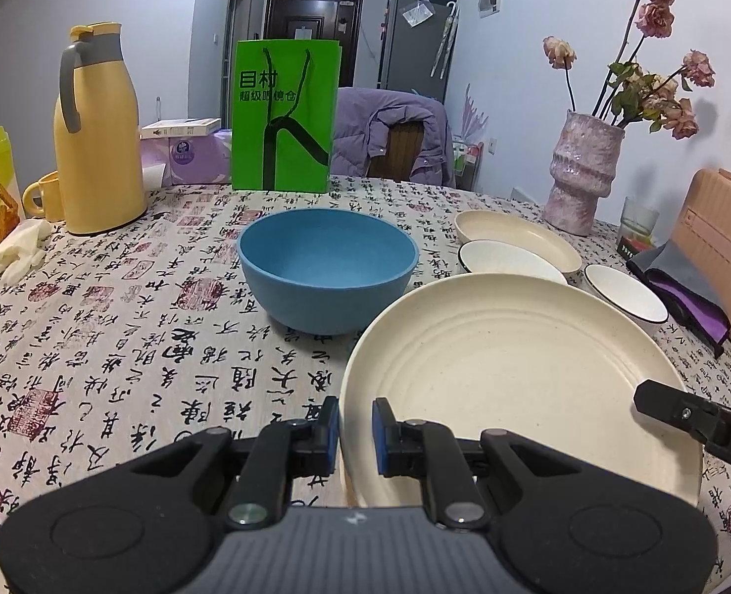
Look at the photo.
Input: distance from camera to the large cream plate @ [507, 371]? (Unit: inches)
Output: 7.9 in.
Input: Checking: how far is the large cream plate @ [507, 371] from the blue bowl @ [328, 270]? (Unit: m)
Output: It's about 0.212 m.
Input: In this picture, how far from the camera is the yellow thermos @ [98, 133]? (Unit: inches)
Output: Approximately 14.6 in.
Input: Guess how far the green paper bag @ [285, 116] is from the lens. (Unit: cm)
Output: 54.4 cm or so.
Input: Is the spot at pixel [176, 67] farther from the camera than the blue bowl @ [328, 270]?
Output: Yes
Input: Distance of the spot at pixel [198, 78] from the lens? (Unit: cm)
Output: It's 238.4 cm away.
